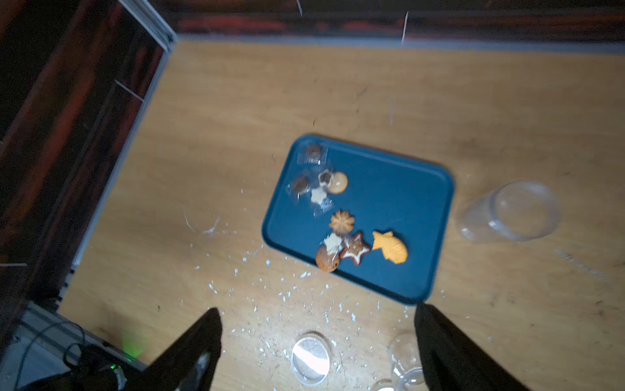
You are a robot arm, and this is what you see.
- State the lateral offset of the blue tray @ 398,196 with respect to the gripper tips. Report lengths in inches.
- right by 5.6in
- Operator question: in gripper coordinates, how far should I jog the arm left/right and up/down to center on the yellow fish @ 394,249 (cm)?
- right by 12.2cm / down by 14.3cm
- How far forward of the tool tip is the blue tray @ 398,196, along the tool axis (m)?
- 0.283m
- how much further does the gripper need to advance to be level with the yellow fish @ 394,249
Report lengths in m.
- 0.216m
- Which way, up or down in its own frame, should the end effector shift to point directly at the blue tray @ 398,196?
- down
